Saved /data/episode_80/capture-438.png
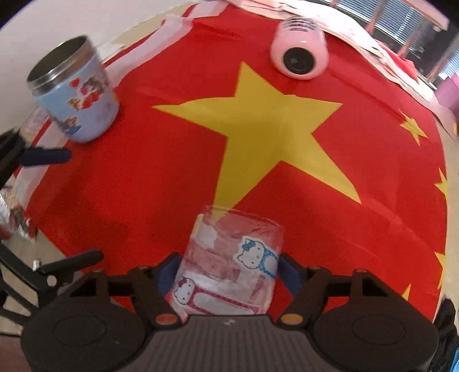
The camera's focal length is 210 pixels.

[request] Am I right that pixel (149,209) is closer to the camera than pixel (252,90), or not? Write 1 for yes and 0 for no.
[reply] 1
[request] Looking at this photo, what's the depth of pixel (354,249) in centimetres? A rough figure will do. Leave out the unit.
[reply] 19
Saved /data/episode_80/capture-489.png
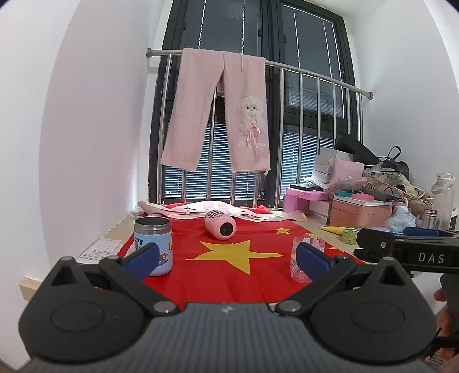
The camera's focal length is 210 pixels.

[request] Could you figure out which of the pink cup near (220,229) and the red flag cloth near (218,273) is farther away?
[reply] pink cup
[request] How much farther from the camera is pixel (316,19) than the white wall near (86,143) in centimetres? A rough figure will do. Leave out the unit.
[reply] 82
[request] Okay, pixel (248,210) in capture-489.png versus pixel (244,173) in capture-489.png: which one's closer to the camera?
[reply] pixel (248,210) in capture-489.png
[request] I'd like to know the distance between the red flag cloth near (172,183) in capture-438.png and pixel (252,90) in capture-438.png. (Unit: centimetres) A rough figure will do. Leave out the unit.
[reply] 17
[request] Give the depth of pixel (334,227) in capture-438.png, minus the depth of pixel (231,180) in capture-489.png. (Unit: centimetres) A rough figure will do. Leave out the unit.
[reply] -98
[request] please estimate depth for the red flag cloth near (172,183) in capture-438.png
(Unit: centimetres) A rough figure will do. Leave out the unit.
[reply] 20
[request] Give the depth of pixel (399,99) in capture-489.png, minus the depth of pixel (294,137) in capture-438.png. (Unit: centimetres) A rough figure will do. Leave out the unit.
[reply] 78
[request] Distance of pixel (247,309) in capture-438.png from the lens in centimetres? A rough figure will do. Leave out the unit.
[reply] 10
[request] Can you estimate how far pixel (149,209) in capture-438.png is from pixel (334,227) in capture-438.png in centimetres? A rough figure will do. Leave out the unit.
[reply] 18
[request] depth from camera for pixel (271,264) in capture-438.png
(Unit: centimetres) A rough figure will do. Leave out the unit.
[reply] 11
